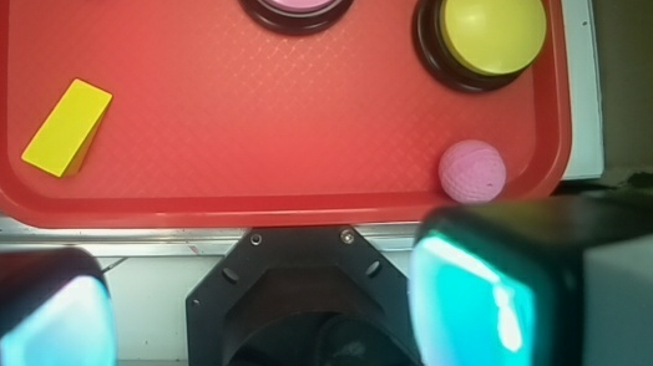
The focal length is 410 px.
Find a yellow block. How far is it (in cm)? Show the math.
Pixel: (56, 150)
Opposite edges: (46, 171), (87, 84)
Size in the image = sqrt((87 - 46)^2 + (171 - 84)^2) = 96 px
Actual size ≈ 6.7 cm
Depth = focal length * actual size / size in the image = 410 * 6.7 / 96 = 28.6 cm
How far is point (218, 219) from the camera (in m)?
0.278
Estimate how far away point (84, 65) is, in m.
0.297
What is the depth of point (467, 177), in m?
0.276
